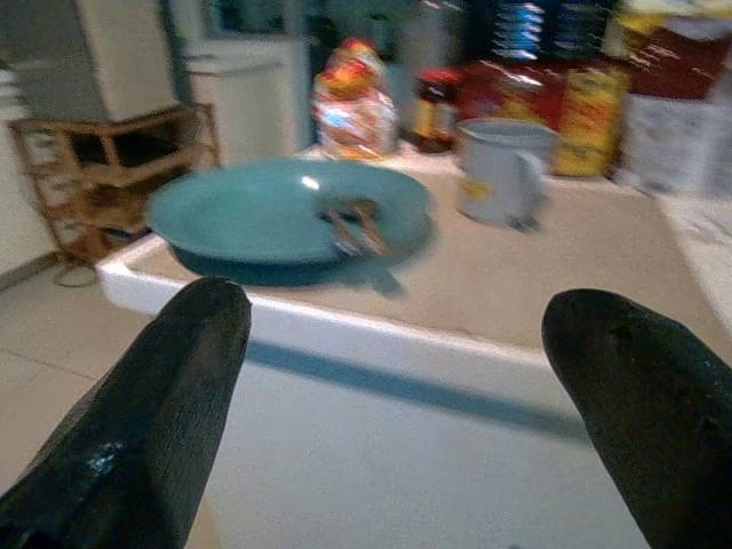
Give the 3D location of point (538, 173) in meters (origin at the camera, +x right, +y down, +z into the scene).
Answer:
(0.140, -0.078, 0.377)

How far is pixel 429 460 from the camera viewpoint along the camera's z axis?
1.093 feet

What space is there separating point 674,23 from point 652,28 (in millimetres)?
18

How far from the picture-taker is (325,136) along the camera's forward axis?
576 mm

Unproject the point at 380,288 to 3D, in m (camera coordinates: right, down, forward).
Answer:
(0.010, 0.012, 0.311)

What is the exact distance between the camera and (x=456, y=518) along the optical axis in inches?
14.07

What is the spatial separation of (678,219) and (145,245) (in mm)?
460

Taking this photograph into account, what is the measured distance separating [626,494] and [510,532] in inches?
12.41

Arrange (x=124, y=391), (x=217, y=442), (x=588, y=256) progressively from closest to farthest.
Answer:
(x=124, y=391)
(x=217, y=442)
(x=588, y=256)

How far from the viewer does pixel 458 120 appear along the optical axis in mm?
549

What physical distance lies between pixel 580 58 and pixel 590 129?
74 millimetres

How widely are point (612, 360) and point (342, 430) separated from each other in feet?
0.973

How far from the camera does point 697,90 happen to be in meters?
0.433

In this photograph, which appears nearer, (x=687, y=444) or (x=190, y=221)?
(x=687, y=444)

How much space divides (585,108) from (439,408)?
1.194ft

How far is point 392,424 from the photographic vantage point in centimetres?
32.7

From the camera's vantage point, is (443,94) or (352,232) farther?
(443,94)

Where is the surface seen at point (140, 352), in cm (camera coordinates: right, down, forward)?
(-3.3, 1.2, 6.8)

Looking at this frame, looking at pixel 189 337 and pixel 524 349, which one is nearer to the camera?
pixel 189 337

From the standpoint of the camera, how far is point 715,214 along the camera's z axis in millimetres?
430

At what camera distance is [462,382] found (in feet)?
0.871

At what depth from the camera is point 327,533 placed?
1.439 ft

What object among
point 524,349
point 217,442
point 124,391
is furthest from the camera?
point 524,349
